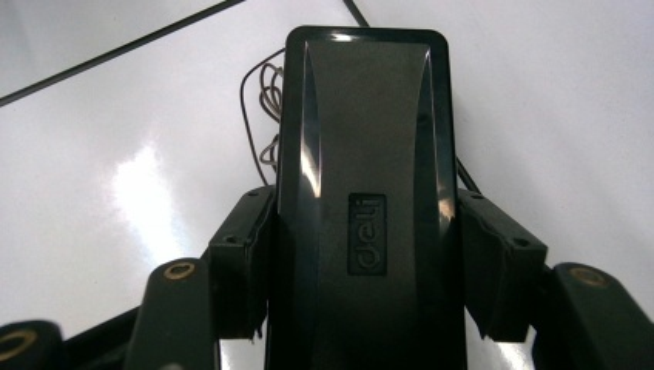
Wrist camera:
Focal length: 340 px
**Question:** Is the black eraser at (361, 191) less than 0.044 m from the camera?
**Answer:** no

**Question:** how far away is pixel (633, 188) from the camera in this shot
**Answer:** 12.6 cm

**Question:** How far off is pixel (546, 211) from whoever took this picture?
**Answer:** 12.3 cm

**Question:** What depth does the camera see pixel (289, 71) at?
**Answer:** 8.5 cm

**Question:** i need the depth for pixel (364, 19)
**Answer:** 13.8 cm

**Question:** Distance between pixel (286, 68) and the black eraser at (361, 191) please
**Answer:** 3.7 cm

